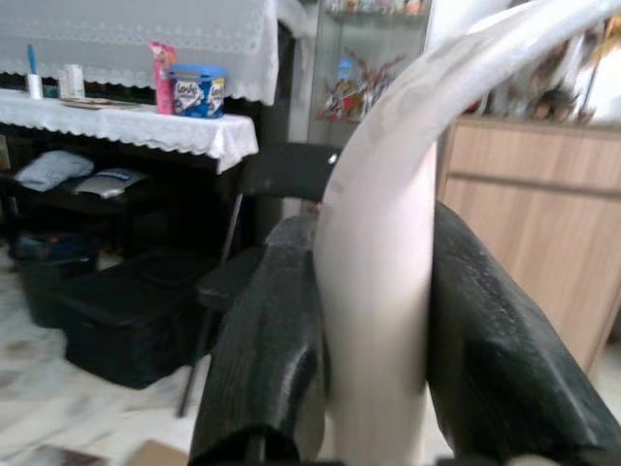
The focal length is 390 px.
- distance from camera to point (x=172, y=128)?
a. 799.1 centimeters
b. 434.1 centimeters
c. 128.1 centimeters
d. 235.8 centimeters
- c.
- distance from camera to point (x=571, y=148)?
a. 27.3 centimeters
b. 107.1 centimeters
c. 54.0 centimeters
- b.
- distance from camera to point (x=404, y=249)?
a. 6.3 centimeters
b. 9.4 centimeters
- a.
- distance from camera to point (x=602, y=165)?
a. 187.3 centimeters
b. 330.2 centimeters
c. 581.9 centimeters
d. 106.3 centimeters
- d.
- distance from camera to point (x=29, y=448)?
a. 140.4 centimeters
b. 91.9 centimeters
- b.
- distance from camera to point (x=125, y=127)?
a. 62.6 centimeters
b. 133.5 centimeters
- b.
